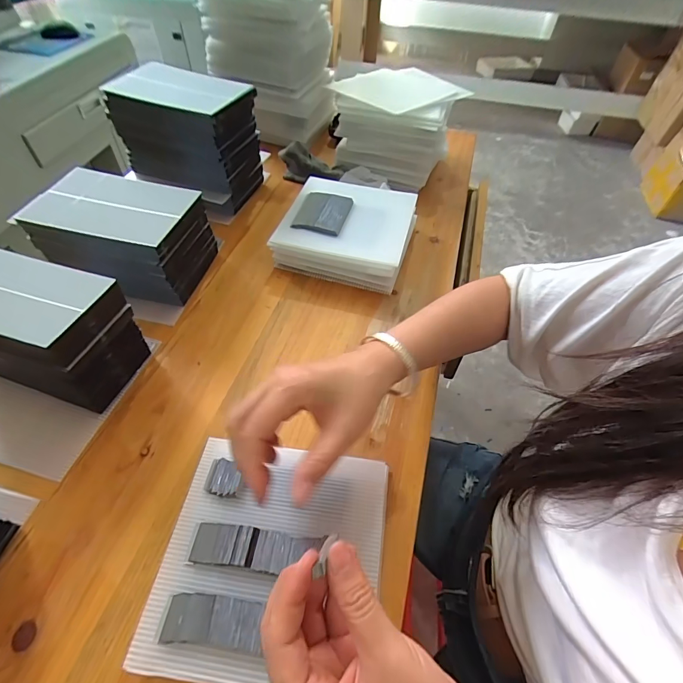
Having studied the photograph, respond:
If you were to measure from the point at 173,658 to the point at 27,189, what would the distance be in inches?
48.80

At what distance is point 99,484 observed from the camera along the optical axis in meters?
0.324

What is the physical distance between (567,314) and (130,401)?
42.2 cm

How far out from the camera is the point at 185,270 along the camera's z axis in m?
0.443

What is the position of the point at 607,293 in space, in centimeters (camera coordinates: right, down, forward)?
(21.3, -3.8, 30.3)

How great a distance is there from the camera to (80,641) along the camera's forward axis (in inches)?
10.33

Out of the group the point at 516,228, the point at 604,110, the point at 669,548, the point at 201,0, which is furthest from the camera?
the point at 604,110

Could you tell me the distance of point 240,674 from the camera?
0.241 meters

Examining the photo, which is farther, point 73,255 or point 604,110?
point 604,110

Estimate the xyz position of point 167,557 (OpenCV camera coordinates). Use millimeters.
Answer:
(-130, 162, 284)

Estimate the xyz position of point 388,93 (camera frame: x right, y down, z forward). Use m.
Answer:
(0.089, -0.472, 0.720)

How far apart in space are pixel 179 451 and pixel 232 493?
0.251ft

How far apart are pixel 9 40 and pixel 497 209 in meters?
1.785

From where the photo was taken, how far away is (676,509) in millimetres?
196

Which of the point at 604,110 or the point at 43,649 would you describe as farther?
the point at 604,110

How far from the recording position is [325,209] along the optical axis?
19.68 inches

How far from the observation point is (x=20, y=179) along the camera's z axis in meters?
1.008

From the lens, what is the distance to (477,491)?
0.553 m

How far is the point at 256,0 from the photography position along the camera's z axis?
1.873 ft

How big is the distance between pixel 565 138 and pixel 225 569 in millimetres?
2467

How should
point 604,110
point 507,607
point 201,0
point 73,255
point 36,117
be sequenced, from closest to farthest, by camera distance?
point 507,607
point 73,255
point 201,0
point 36,117
point 604,110

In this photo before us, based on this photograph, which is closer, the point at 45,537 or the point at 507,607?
the point at 45,537

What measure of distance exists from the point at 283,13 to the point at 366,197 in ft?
1.037
